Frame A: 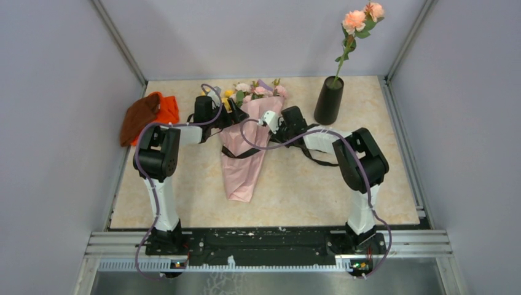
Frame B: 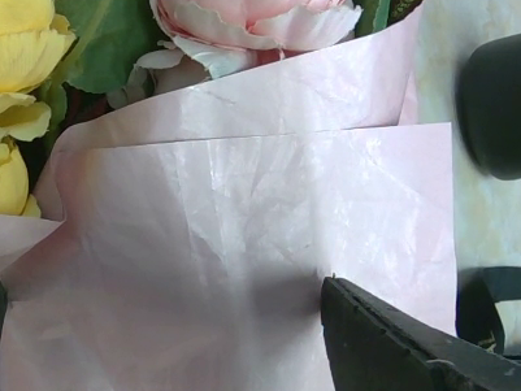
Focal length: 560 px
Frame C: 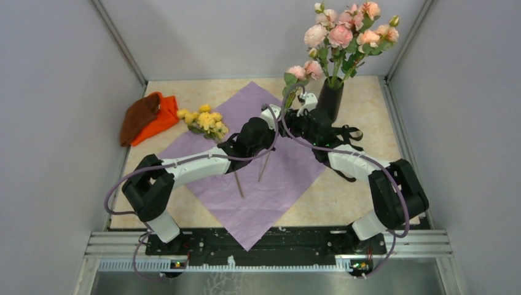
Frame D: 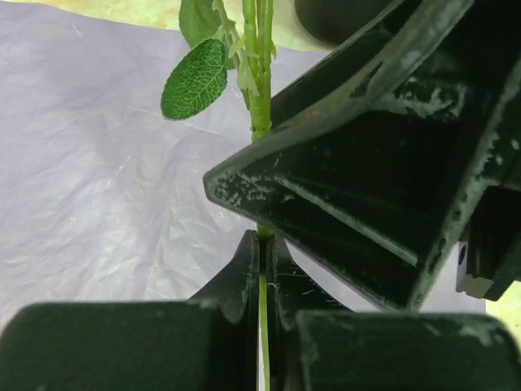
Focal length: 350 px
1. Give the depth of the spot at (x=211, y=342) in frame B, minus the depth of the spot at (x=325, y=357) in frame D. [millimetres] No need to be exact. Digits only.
111
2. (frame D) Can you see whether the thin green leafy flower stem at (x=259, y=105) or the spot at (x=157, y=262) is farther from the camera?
spot at (x=157, y=262)
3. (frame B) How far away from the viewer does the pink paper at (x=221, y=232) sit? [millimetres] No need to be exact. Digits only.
135
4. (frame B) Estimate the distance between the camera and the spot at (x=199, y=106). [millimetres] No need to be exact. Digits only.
133
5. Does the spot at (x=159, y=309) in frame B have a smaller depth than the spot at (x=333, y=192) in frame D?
Nope
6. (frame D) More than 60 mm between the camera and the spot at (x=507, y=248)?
Yep
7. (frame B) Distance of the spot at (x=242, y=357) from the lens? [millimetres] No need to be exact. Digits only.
143
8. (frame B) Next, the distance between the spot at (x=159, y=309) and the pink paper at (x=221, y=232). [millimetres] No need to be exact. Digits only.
25
